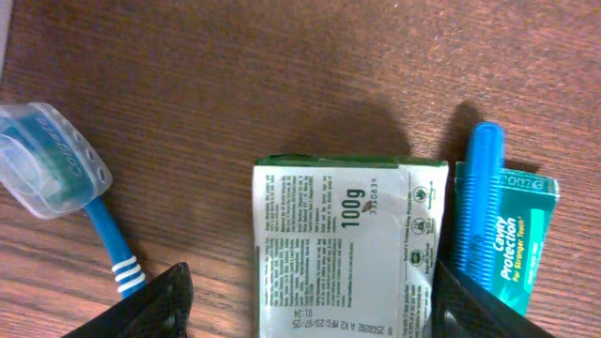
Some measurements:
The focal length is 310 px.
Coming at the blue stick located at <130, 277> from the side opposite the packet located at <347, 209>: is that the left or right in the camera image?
Left
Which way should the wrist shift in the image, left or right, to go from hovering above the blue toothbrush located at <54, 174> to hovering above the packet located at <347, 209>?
Right
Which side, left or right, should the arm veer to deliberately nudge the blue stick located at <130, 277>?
Left
